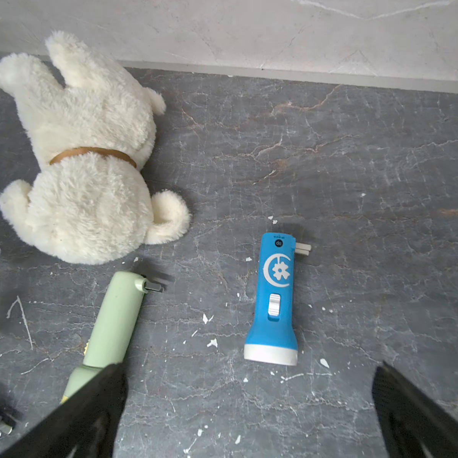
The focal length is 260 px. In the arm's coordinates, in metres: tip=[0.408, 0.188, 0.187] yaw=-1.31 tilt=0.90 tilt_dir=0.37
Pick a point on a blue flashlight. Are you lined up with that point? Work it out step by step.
Blue flashlight: pixel (274, 301)
Spot straight below the gripper: (272, 365)
Error right in the image ~ 0.002 m
Error up in the image ~ 0.049 m
Image right, in the arm's axes = (cos(yaw), sin(yaw)) = (cos(-1.31), sin(-1.31)) = (0.258, -0.966)
Image up, in the arm's axes = (-sin(yaw), cos(yaw)) = (0.966, 0.258)
Move = error right * image right + error up * image up = 0.002 * (0.258, -0.966) + 0.049 * (0.966, 0.258) = (0.048, 0.011) m
New position = tip + move = (0.408, 0.188) + (0.048, 0.011) = (0.456, 0.199) m
Length of the move = sqrt(0.048**2 + 0.011**2) = 0.049 m
Lined up (within 0.02 m)? 0.049 >= 0.02, so no
